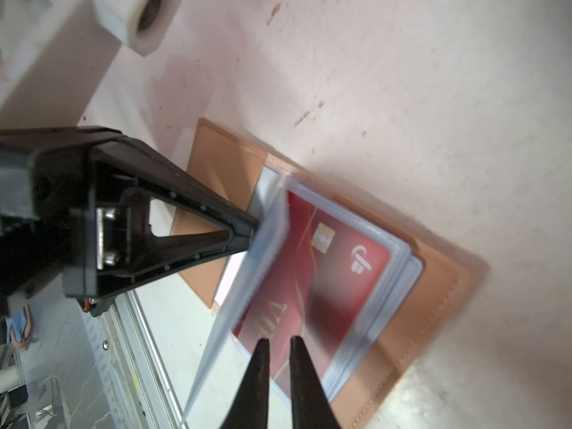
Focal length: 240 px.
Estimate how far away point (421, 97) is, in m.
0.09
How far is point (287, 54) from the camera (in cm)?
12.0
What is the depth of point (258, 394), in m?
0.07
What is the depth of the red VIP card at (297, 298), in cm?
12.0
